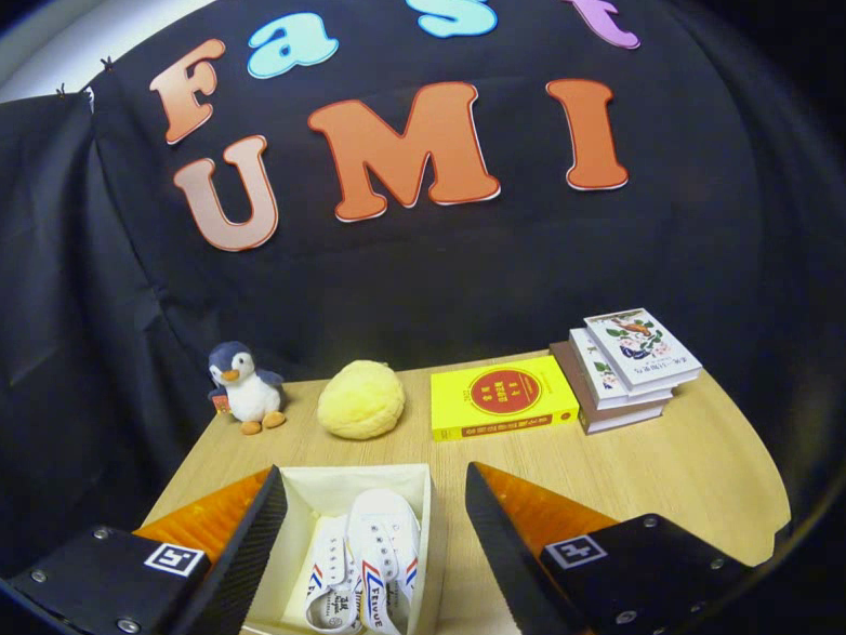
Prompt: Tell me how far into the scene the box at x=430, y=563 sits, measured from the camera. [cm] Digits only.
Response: 26

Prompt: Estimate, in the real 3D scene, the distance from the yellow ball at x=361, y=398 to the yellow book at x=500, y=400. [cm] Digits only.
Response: 24

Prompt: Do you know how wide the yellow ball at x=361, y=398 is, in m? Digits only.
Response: 0.15

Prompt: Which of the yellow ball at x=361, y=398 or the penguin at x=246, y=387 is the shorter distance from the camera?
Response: yellow ball

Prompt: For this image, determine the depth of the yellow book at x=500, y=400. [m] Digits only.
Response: 0.58

